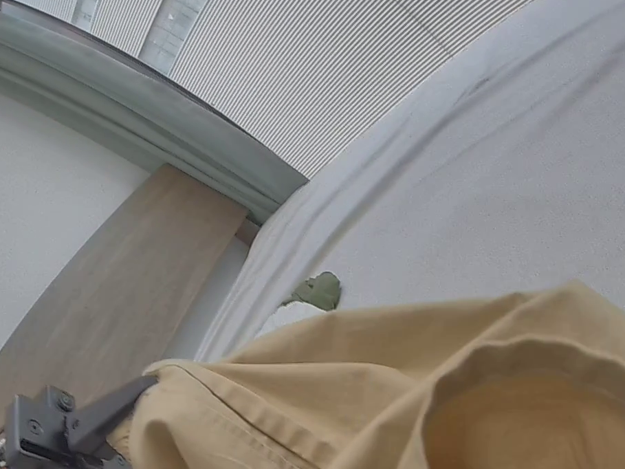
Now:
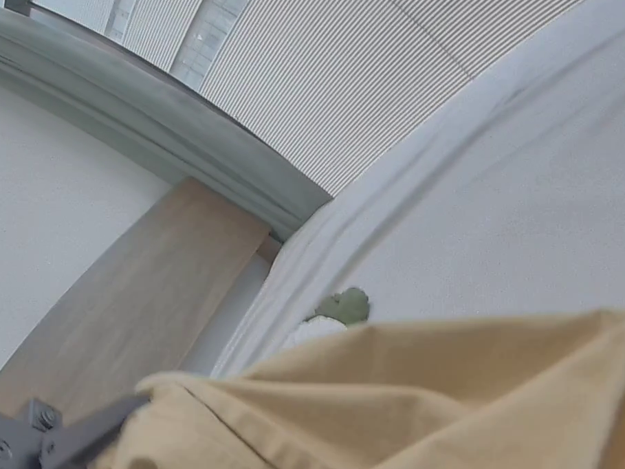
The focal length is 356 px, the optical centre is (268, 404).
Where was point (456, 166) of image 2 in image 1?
[420, 156]
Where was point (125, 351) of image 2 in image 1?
[112, 337]
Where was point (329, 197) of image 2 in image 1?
[304, 180]
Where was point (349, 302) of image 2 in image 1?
[322, 286]
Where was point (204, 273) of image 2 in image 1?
[184, 258]
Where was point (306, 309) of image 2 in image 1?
[283, 293]
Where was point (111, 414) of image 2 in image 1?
[124, 393]
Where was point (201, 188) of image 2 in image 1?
[178, 174]
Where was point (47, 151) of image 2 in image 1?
[24, 143]
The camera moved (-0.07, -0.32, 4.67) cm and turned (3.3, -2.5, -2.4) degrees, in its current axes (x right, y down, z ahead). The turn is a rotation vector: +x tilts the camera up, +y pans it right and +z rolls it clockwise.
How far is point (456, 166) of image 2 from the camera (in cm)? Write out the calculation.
In image 1: (420, 156)
Lens distortion: too large to triangulate
Depth ≈ 41.0 cm
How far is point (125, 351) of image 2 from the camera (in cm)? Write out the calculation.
In image 1: (112, 337)
Lens distortion: too large to triangulate
Depth ≈ 93.1 cm
